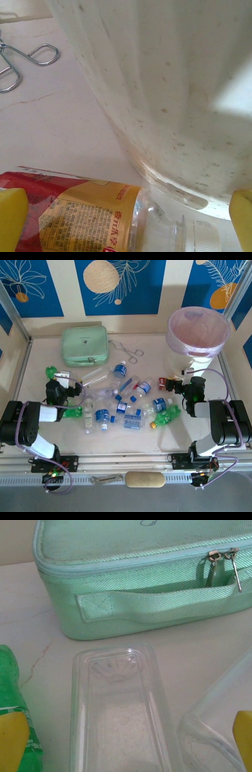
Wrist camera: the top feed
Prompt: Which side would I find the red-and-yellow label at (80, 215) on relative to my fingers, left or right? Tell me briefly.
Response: Going by the photo, left.

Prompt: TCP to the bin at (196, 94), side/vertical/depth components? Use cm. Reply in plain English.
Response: Approximately 1.8 cm to the right, 5.4 cm up and 1.3 cm back.

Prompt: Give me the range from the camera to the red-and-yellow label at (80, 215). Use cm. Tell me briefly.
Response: About 10.0 cm.

